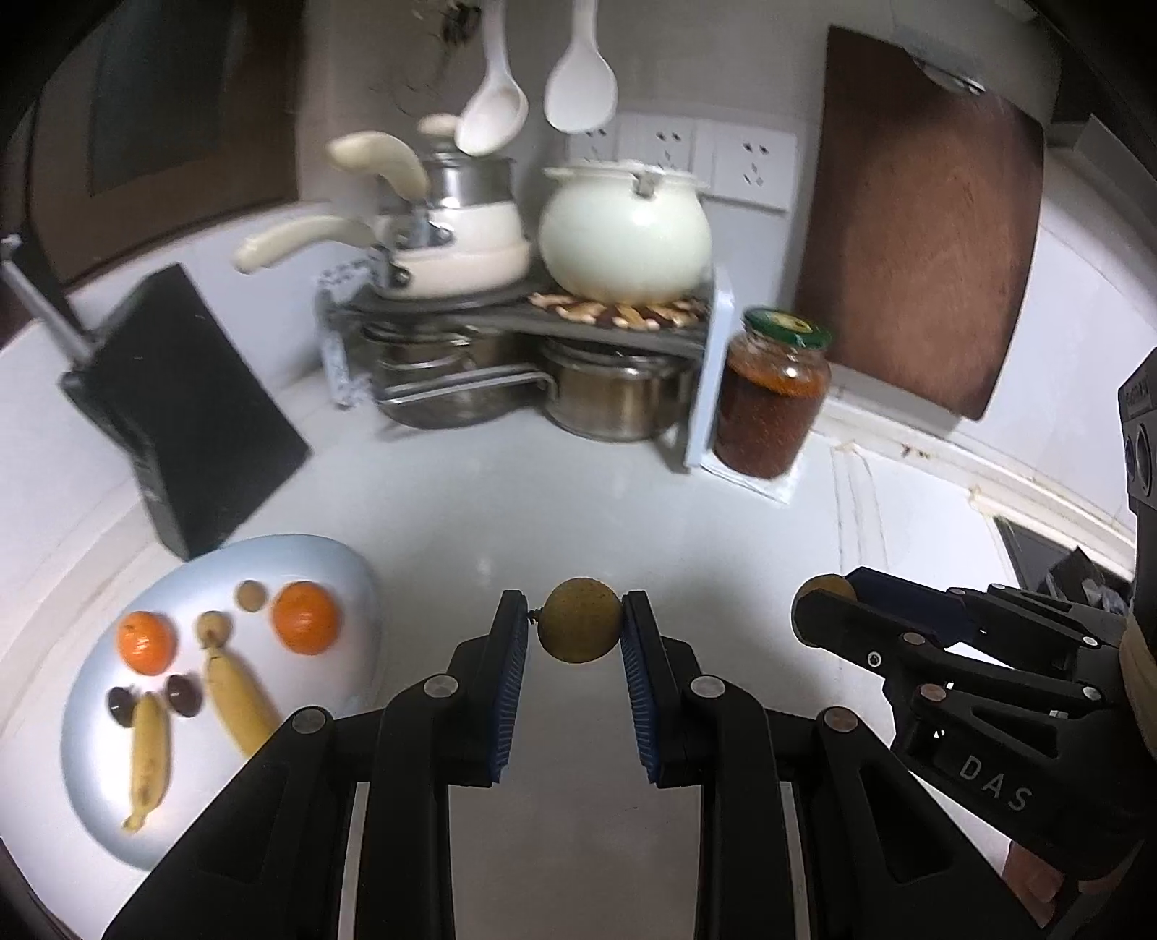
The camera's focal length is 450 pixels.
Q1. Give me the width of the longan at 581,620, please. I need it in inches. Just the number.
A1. 0.9

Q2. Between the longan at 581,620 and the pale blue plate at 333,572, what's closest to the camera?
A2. longan

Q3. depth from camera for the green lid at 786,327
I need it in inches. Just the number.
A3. 12.6

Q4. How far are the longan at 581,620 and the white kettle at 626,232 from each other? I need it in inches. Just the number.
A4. 12.4

